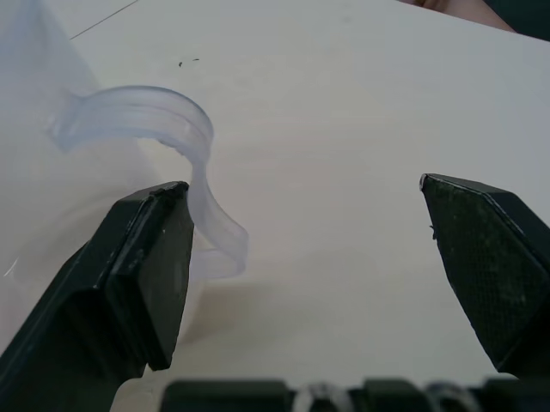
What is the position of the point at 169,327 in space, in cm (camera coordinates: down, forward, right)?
(2.6, 7.1, -2.2)

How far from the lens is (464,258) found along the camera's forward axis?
0.253 feet

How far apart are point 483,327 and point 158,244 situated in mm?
70

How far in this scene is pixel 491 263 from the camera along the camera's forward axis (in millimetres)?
67

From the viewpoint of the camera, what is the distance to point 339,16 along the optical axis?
267 millimetres

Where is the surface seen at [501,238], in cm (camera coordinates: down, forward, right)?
(0.7, 6.4, 4.4)

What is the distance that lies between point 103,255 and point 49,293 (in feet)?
0.03

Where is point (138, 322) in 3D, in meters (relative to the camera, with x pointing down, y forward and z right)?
(0.022, 0.061, -0.025)

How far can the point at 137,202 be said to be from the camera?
0.232ft

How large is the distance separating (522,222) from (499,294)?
0.01 meters

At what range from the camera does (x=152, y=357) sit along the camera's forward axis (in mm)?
66

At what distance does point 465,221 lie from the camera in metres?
0.08

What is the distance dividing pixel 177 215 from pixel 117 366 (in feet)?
0.11

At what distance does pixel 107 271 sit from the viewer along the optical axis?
0.06 metres

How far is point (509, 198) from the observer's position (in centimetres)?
7.0

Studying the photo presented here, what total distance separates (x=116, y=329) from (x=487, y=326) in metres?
0.07

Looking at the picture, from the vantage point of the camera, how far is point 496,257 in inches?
2.58
